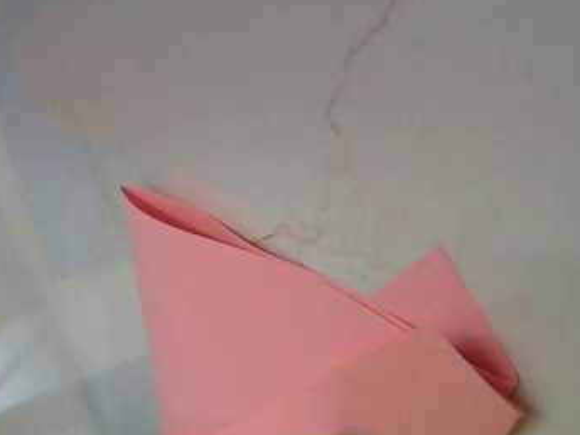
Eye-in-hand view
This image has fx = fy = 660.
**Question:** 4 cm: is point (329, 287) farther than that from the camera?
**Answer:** yes

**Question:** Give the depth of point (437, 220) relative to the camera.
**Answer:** The camera is 6.6 cm from point (437, 220).

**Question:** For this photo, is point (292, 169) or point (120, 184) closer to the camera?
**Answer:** Going with point (292, 169).

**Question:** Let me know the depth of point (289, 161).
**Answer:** Its depth is about 8.5 cm.

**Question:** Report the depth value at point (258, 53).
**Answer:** Close to 8.3 cm.

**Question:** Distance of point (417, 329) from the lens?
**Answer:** The depth is 7.3 cm.

